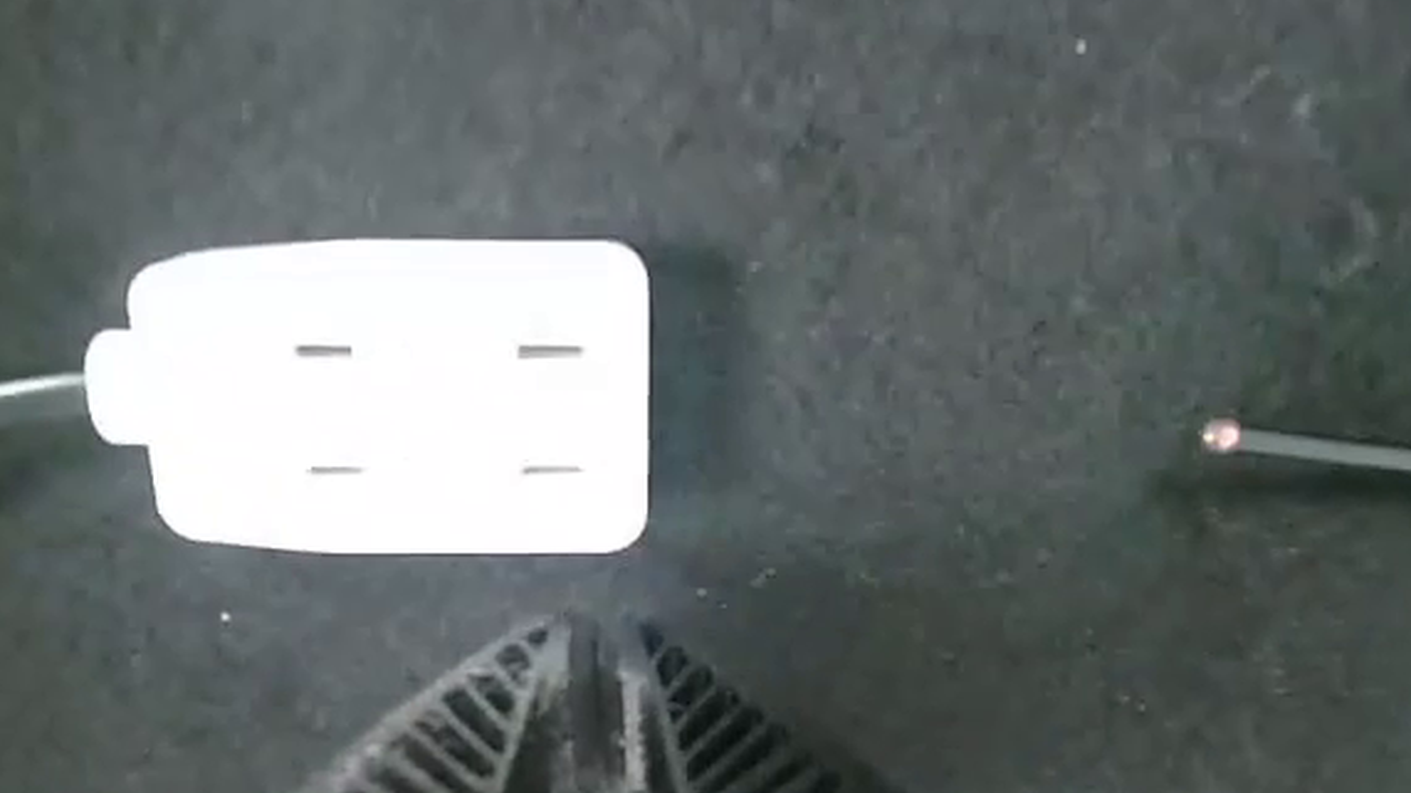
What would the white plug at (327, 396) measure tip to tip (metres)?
Around 0.057 m.
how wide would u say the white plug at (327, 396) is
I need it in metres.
Around 0.032 m.
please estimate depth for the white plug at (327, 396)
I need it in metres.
Around 0.112 m.
